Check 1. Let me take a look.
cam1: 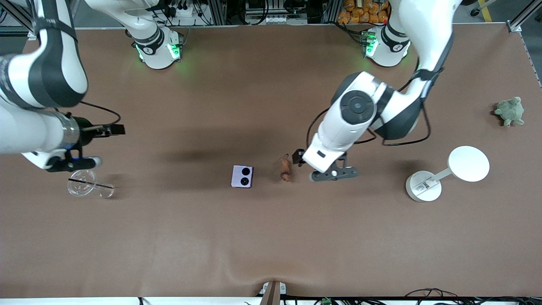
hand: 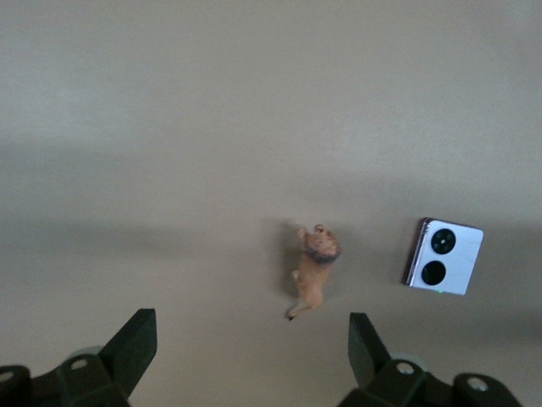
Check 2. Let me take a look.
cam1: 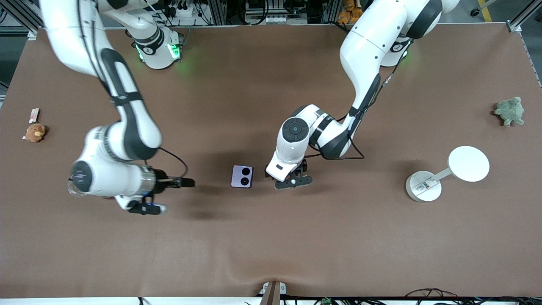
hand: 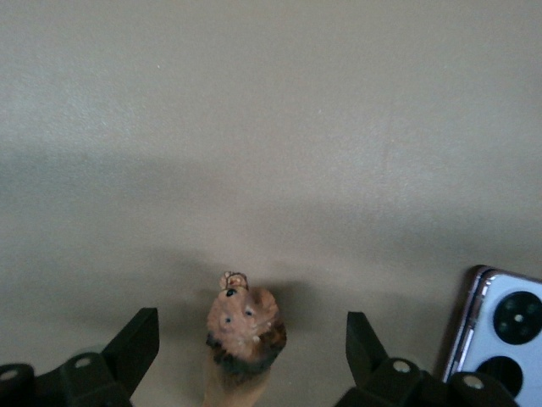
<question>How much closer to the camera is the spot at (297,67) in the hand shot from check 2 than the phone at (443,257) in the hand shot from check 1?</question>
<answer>209 mm</answer>
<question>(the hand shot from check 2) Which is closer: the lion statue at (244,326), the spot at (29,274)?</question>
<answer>The lion statue at (244,326)</answer>
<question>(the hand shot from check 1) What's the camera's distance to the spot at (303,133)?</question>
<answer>Around 356 mm</answer>
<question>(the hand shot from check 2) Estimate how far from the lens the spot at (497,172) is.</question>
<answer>Around 190 mm</answer>
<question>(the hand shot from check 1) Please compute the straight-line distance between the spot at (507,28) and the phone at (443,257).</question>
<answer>Around 265 mm</answer>
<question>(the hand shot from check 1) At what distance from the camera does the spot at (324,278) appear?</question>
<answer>Around 335 mm</answer>
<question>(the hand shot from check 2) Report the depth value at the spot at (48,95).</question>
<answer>Around 169 mm</answer>
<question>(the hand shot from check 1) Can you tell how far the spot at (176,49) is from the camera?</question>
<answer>Around 327 mm</answer>
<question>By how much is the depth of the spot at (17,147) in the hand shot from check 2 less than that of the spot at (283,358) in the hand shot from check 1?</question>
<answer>227 mm</answer>
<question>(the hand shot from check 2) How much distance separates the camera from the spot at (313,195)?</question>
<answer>Around 183 mm</answer>
